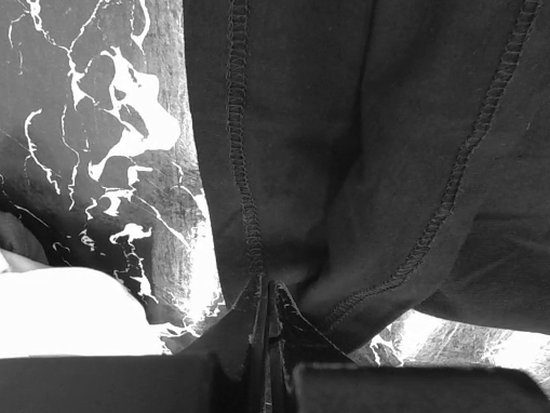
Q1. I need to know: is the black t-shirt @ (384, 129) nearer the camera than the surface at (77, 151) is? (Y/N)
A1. Y

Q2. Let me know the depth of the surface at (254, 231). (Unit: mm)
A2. 185

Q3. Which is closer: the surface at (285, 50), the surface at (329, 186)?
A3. surface at (285, 50)

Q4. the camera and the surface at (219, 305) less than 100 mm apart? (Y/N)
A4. N

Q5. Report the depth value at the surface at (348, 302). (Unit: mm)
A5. 185

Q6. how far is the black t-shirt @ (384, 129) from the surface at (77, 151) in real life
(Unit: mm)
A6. 120

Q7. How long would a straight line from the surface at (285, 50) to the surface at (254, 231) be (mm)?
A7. 79

